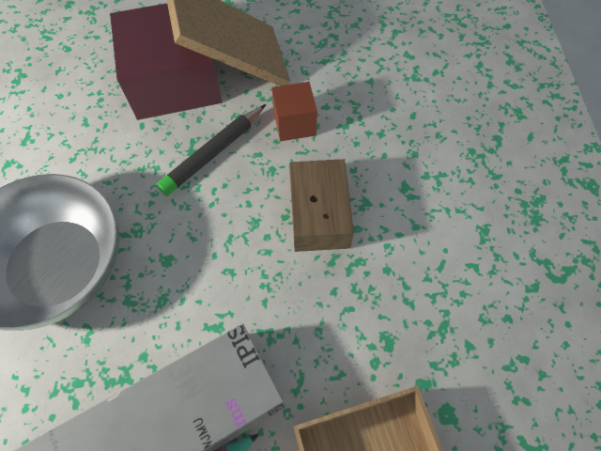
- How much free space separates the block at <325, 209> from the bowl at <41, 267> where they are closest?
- roughly 5.1 inches
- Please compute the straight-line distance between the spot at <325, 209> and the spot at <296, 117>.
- roughly 3.6 inches
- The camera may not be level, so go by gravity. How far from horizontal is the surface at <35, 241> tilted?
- roughly 0 degrees
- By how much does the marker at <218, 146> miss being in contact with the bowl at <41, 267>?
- roughly 1.7 inches
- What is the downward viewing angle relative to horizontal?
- roughly 64 degrees
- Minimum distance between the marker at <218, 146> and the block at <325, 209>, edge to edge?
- roughly 2.5 inches
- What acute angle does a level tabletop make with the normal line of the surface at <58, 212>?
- roughly 55 degrees
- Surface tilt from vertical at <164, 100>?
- roughly 0 degrees
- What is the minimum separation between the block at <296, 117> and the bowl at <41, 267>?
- roughly 5.9 inches
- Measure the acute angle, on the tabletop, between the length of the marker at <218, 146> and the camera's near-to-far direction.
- roughly 44 degrees
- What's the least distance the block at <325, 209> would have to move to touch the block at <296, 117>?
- roughly 1.7 inches
